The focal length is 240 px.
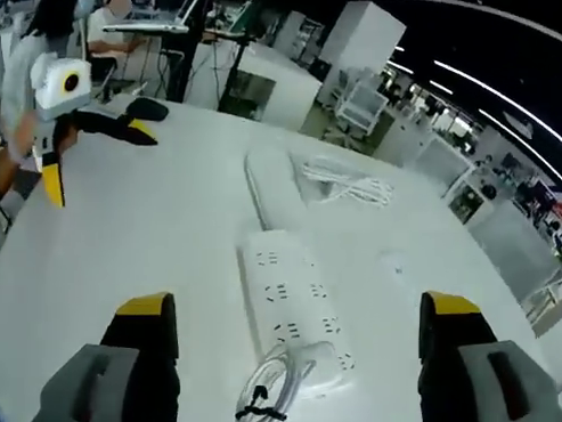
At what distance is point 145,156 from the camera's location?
0.346 metres

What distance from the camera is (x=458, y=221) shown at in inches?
29.22

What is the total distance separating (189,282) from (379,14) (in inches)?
194.17

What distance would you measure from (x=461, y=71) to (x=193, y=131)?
514.0 centimetres

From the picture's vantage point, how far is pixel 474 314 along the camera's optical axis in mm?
69

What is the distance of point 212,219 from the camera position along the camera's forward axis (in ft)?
1.032

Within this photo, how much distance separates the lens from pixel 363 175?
48.8 cm

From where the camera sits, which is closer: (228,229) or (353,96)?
(228,229)

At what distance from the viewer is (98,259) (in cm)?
19.9

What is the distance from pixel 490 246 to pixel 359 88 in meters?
2.444

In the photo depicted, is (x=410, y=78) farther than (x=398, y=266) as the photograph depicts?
Yes

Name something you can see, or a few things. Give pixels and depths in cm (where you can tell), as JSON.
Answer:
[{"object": "white desk", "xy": [140, 251], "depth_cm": 23.3}, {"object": "laptop", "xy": [180, 17], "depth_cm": 47.2}, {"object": "white power strip", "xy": [286, 300], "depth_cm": 23.2}, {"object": "black mouse", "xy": [146, 108], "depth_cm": 42.6}, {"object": "white charger block", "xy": [320, 360]}]

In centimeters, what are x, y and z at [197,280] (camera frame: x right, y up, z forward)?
(-9.0, -7.5, 24.1)

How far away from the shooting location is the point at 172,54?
62.90 inches

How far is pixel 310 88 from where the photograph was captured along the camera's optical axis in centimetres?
194.2

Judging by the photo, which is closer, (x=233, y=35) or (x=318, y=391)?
(x=318, y=391)

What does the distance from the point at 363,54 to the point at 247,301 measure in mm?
4694

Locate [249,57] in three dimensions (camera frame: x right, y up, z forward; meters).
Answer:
(-0.284, 1.240, 1.668)
